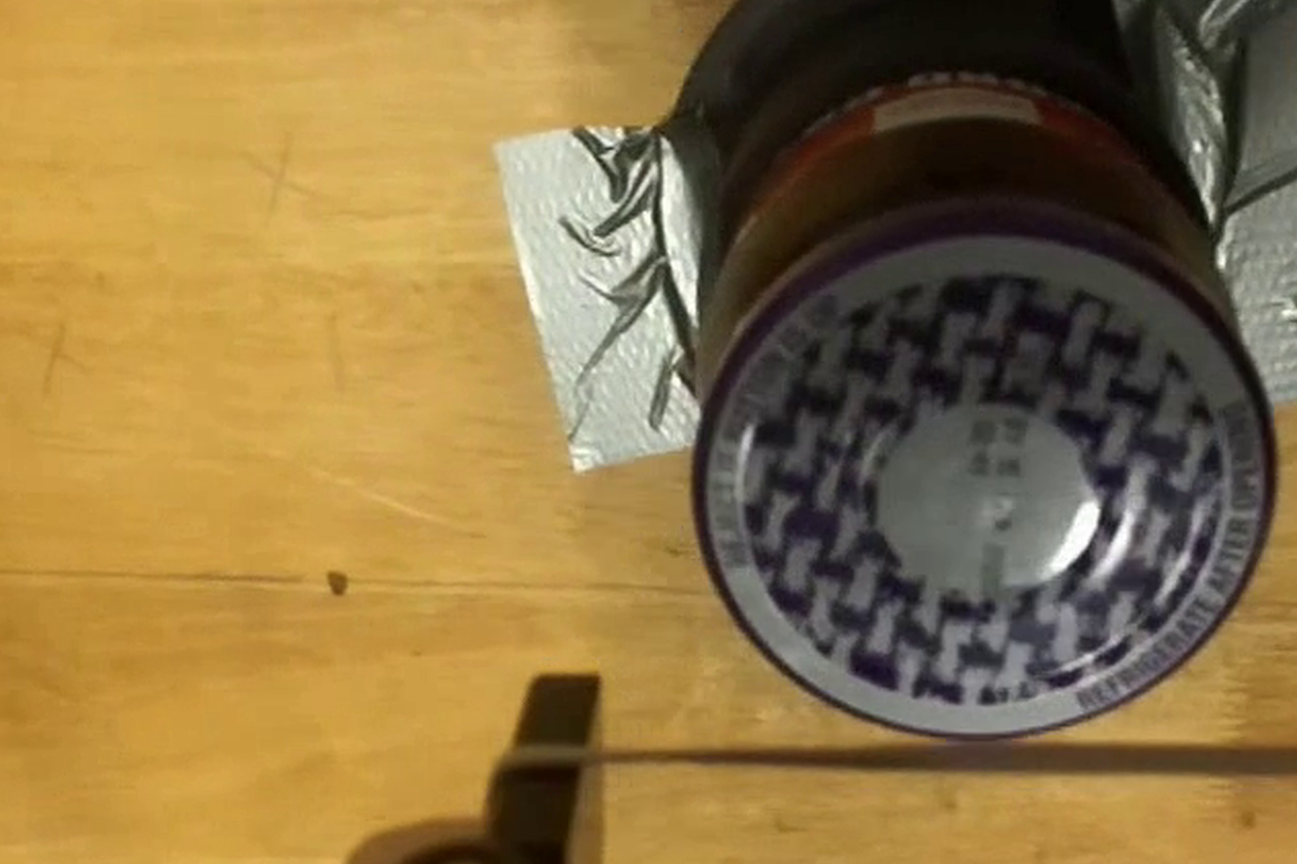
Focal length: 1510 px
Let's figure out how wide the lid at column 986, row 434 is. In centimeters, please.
The lid at column 986, row 434 measures 6.4 centimeters across.

